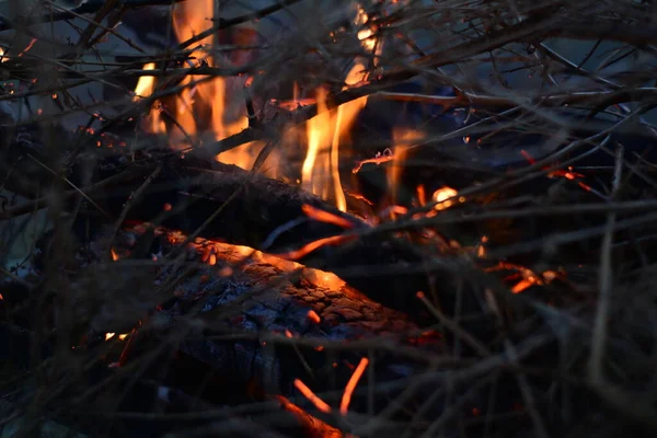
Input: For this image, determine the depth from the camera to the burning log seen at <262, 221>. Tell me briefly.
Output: 101.6 cm from the camera.
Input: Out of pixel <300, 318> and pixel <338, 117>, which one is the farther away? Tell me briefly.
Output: Looks like pixel <338, 117>.
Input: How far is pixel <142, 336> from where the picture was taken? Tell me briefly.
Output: 105.8 cm, roughly.
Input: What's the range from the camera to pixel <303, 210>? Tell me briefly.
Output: I'd estimate 98.3 cm.
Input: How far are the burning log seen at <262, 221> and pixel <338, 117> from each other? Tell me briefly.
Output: The distance is about 33.6 cm.
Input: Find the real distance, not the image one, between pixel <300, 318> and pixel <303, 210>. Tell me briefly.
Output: Straight line: 13.0 cm.
